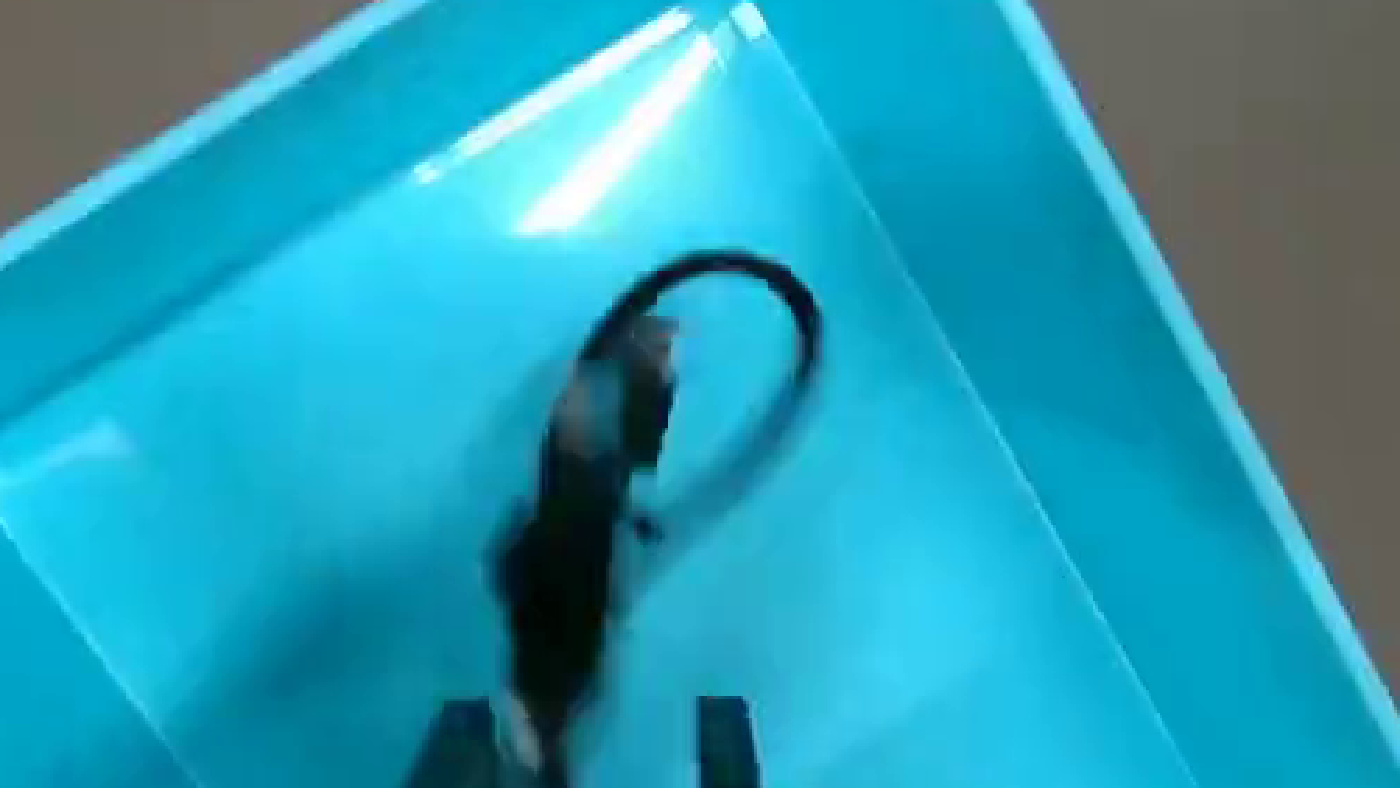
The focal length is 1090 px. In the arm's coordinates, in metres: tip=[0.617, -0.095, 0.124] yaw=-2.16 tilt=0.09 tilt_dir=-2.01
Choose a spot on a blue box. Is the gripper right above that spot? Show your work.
Blue box: at (1105, 473)
Where the gripper would land: (588, 543)
Error right in the image ≈ 0.111 m
Error up in the image ≈ 0.021 m
Image right, in the arm's axes = (cos(yaw), sin(yaw)) = (cos(-2.16), sin(-2.16)) = (-0.556, -0.831)
Image up, in the arm's axes = (-sin(yaw), cos(yaw)) = (0.831, -0.556)
Move = error right × image right + error up × image up = 0.111 × (-0.556, -0.831) + 0.021 × (0.831, -0.556) = (-0.044, -0.104) m
Target = tip + move = (0.617, -0.095) + (-0.044, -0.104) = (0.573, -0.199) m
Length of the move = √((-0.044)² + (-0.104)²) = 0.113 m
Lined up (within 0.02 m)? 0.113 ≥ 0.02, so no
